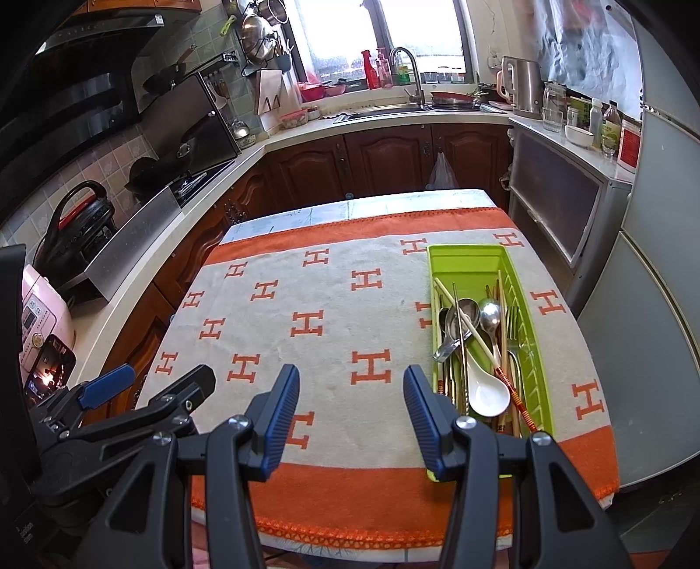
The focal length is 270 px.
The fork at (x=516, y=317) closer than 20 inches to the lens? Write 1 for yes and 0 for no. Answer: 1
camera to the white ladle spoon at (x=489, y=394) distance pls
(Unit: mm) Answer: Approx. 234 millimetres.
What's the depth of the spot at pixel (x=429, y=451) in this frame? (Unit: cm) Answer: Approx. 7.5 centimetres.
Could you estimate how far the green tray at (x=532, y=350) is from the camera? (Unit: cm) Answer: Approx. 23.2 centimetres.
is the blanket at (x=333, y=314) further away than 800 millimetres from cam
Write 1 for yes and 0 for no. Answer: 0
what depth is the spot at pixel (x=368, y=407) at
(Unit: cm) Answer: Approx. 27.1 centimetres.
